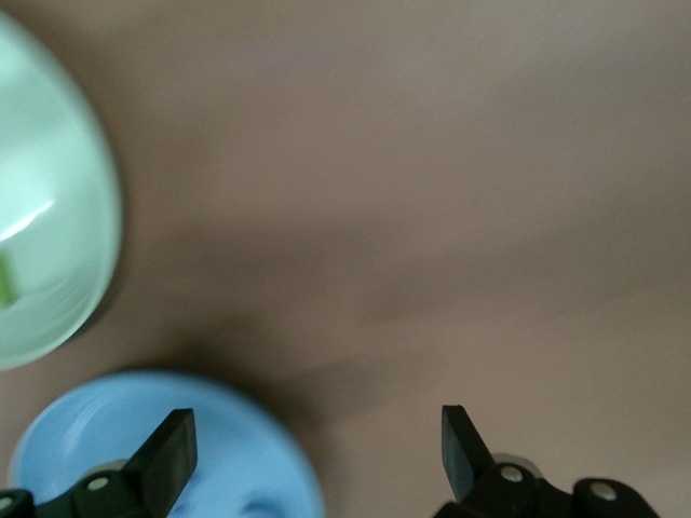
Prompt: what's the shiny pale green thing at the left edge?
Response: it's a round, glossy dish that's partly out of view.

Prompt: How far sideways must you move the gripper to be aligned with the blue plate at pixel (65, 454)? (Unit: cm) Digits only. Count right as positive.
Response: -17.3

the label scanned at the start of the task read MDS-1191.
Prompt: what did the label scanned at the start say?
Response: it said MDS-1191

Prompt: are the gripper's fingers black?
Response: yes, they're black

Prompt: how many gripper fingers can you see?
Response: there are two gripper fingers in view.

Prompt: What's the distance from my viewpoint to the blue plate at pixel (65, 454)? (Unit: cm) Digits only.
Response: 27.0

